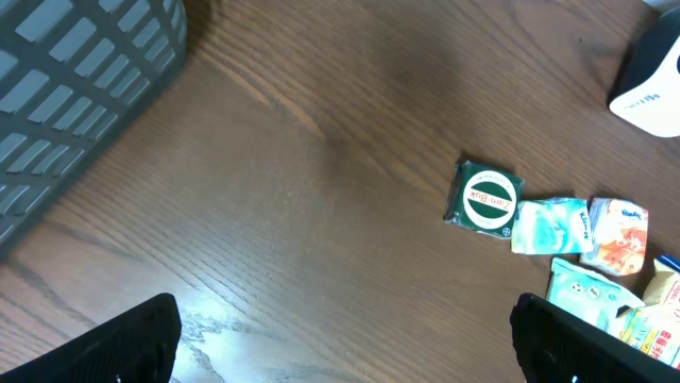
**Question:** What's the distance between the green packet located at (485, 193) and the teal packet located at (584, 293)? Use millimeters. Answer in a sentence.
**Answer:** A straight line from the green packet located at (485, 193) to the teal packet located at (584, 293) would be 147 millimeters long.

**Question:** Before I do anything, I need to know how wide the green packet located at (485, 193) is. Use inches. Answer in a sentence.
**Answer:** To fit around the green packet located at (485, 193), the fingers should spread 2.5 inches.

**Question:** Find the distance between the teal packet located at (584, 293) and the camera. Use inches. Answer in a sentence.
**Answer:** Relative to the camera, the teal packet located at (584, 293) sits at a depth of 13.5 inches.

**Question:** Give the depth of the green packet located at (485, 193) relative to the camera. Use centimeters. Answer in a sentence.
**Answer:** The green packet located at (485, 193) appears at a camera distance of 33.1 centimeters.

